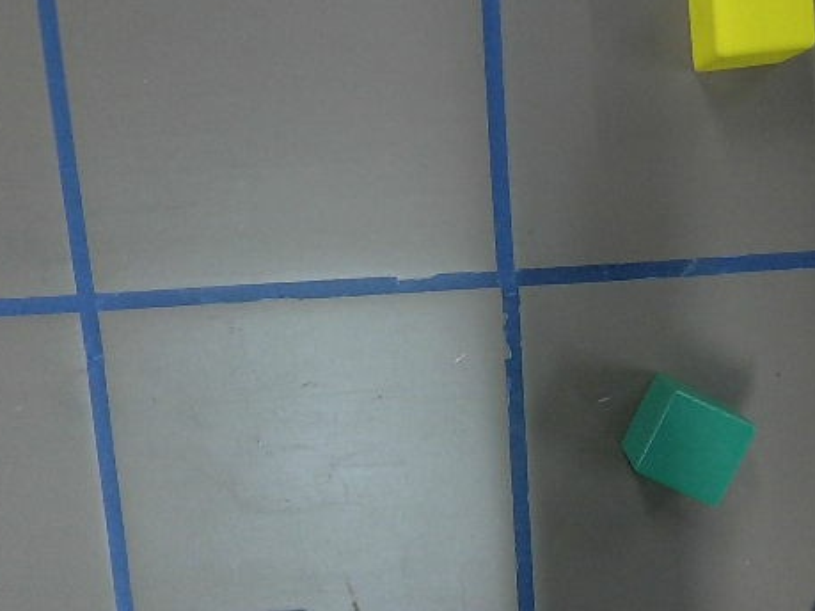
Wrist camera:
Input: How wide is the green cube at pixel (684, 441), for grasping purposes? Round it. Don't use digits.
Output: Six centimetres
